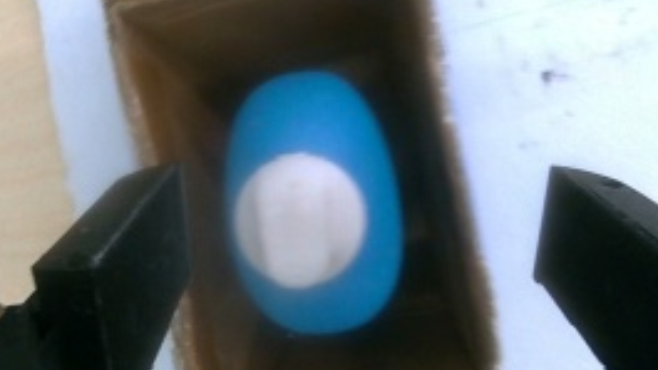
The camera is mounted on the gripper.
Q: Okay, and how long is the blue bottle? [centimeters]
A: Somewhere around 8.0 cm.
Q: Can you tell how far the blue bottle is from the camera? [centimeters]
A: Depth: 12.7 cm.
